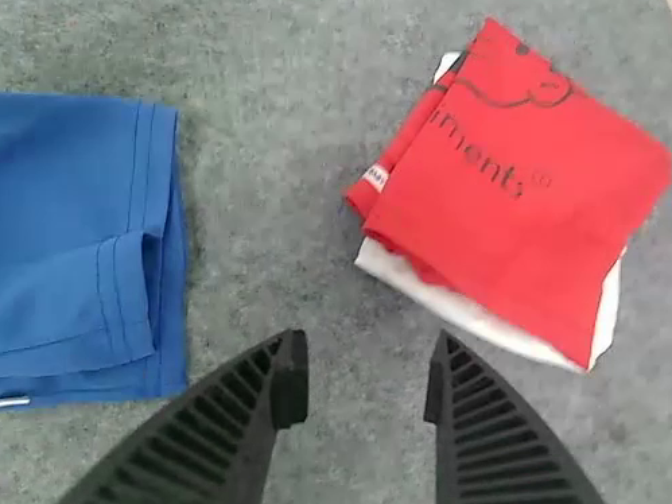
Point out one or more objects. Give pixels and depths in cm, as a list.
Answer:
- folded white shirt (478, 314): 34.1 cm
- folded red shirt (517, 189): 35.3 cm
- blue shirt (27, 237): 27.8 cm

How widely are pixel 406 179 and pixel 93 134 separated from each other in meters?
0.16

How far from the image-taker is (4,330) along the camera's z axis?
270 mm

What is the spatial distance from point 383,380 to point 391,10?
0.25m

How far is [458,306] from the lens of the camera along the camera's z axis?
340 millimetres

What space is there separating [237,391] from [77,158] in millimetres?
213

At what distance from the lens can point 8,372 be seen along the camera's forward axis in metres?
0.27

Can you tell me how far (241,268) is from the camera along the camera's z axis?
1.062 feet

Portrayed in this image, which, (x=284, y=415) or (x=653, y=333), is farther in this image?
(x=653, y=333)

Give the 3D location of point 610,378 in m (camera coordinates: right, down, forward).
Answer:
(0.164, 0.075, 0.360)

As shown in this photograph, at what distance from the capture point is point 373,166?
342 millimetres

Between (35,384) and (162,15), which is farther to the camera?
(162,15)

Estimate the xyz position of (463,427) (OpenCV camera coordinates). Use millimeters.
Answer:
(22, 30, 102)

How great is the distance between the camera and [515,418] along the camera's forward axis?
10.2 centimetres

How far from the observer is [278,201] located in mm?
341

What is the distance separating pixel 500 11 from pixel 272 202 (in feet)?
0.76

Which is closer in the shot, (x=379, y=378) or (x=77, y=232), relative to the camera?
(x=77, y=232)

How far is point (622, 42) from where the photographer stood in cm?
45.8
